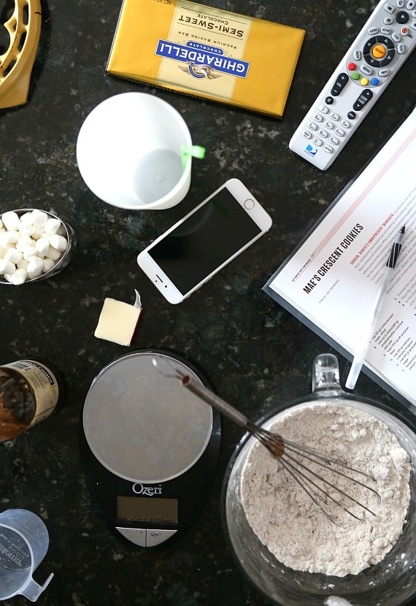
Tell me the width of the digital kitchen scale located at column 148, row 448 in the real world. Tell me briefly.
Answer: Approximately 13.7 centimetres.
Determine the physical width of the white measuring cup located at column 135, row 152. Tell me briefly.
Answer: Just about 11.0 centimetres.
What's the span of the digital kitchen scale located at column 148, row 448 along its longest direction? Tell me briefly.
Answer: Around 19.3 centimetres, longest side.
